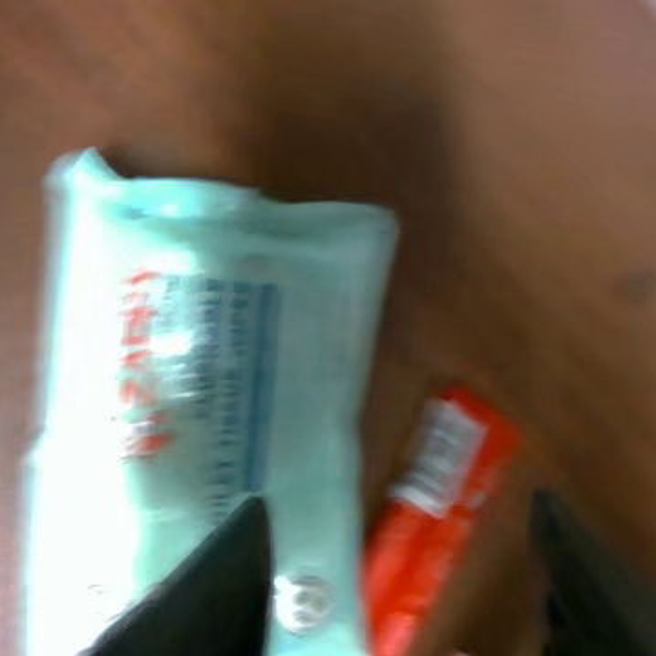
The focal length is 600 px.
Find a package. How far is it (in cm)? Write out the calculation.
Location: (218, 284)
Edge pixels: (38, 402), (353, 425)
Span in pixels = sqrt((353 - 38)^2 + (425 - 402)^2) = 316 px
True span: about 8.0 cm
Distance = focal length * true span / span in pixels = 600 * 8.0 / 316 = 15.2 cm
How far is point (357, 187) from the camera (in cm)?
19.4
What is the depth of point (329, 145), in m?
0.191
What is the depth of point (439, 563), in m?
0.194
